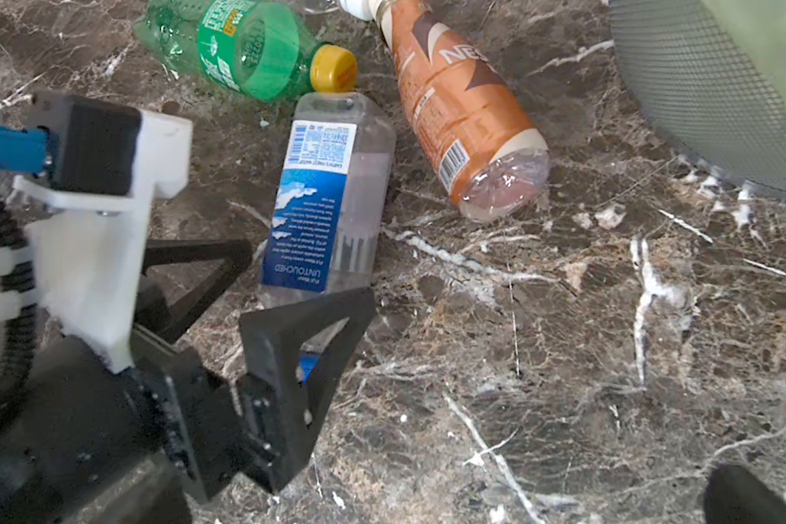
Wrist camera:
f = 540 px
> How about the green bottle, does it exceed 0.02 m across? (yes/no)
yes
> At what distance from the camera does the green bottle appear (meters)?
about 0.333 m
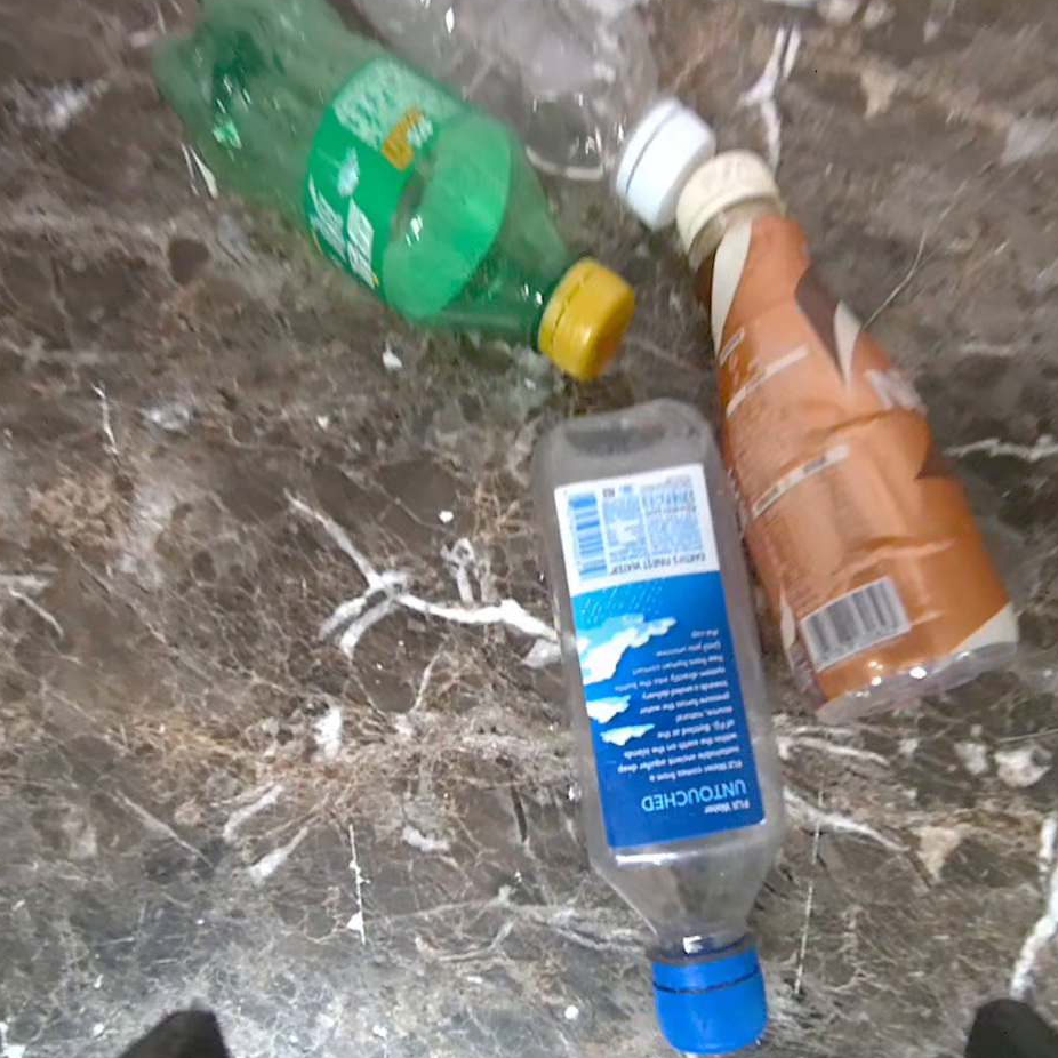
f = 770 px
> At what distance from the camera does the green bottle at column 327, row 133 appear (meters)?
about 0.216 m
